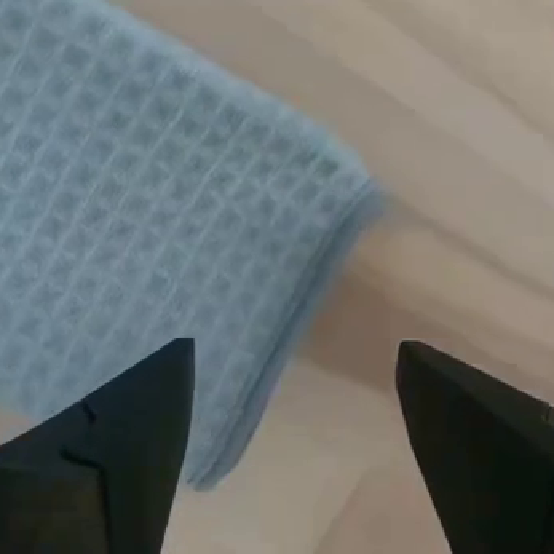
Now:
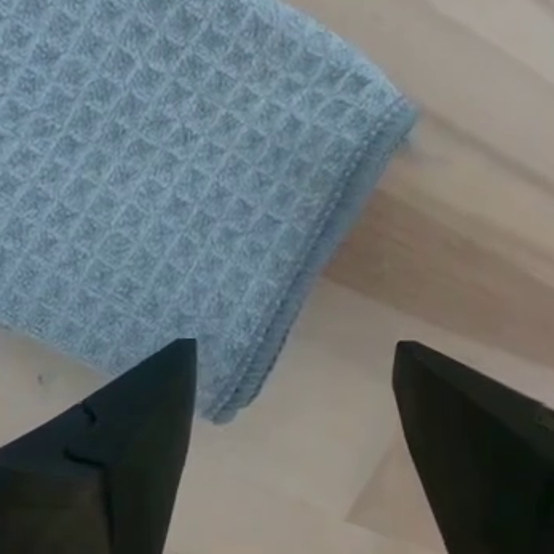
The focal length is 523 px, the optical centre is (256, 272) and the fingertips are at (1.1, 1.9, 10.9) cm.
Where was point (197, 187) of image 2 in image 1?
[176, 265]
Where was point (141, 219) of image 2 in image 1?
[122, 297]
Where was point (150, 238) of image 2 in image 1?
[132, 315]
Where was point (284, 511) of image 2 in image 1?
out of view
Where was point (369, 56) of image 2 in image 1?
[340, 140]
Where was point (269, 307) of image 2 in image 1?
[247, 380]
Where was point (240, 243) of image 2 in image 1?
[218, 319]
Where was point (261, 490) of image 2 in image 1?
out of view
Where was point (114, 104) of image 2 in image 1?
[94, 187]
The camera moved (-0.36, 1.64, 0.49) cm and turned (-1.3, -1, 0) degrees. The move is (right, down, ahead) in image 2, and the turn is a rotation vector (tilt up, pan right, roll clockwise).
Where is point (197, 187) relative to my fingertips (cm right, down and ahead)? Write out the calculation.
Same point in image 1: (176, 265)
Lens distortion: small
Without the rotation = (176, 265) rotated by (1.3, 1, 0) degrees = (185, 253)
Parallax in y = 253 − 187 = 66 px
Pixels from centre = 253 − 272 = -19 px
Depth = (focal length × move down − pixels from centre × move ahead) / parallax = (523 × 1.64 − (-19) × 0.49) / 66 = (857.72 − (-9.31)) / 66 = 867.03 / 66 = 13.1 cm
Right of the camera = (x − centre x) × depth / focal length = (197 − 256) × 13.1 / 523 = -1.5 cm
Down from the camera = (y − centre y) × depth / focal length = (187 − 272) × 13.1 / 523 = -2.1 cm
Offset = (right, down, depth) − fingertips = (-1.5, -2.1, 13.1) − (1.1, 1.9, 10.9) = (-2.6, -4.0, 2.2) cm
Between the fingers? no
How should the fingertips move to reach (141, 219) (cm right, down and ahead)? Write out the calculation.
Same point in image 1: (122, 297)
Lens distortion: small
Without the rotation = (122, 297) rotated by (1.3, 1, 0) degrees = (132, 285)
Parallax in y = 285 − 219 = 66 px
Pixels from centre = 285 − 272 = 13 px
Depth = (focal length × move down − pixels from centre × move ahead) / parallax = (523 × 1.64 − 13 × 0.49) / 66 = (857.72 − 6.37) / 66 = 851.35 / 66 = 12.9 cm
Right of the camera = (x − centre x) × depth / focal length = (141 − 256) × 12.9 / 523 = -2.8 cm
Down from the camera = (y − centre y) × depth / focal length = (219 − 272) × 12.9 / 523 = -1.3 cm
Offset = (right, down, depth) − fingertips = (-2.8, -1.3, 12.9) − (1.1, 1.9, 10.9) = (-3.9, -3.2, 2.0) cm
Between the fingers? no
